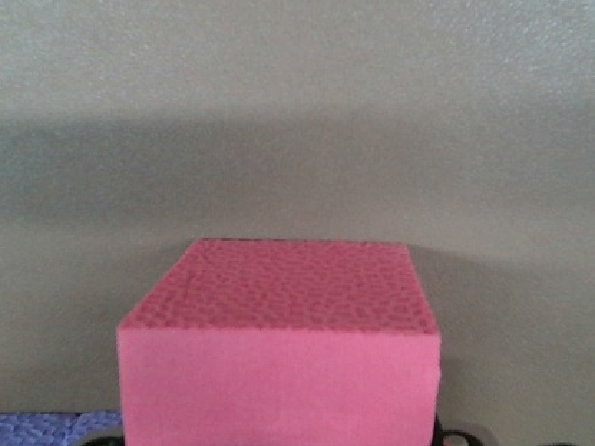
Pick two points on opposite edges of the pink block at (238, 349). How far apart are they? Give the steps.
True size: about 6.0 cm
Opposite edges: (118, 351), (439, 348)
Size in the image = sqrt((439 - 118)^2 + (351 - 348)^2) = 321 px
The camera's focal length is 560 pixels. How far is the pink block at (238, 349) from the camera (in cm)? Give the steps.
Depth = focal length * true size / size in the image = 560 * 6.0 / 321 = 10.5 cm
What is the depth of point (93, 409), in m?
0.171
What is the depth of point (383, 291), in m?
0.122
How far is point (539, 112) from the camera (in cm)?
14.7
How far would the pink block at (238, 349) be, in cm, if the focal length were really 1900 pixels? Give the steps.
Depth = focal length * true size / size in the image = 1900 * 6.0 / 321 = 35.5 cm
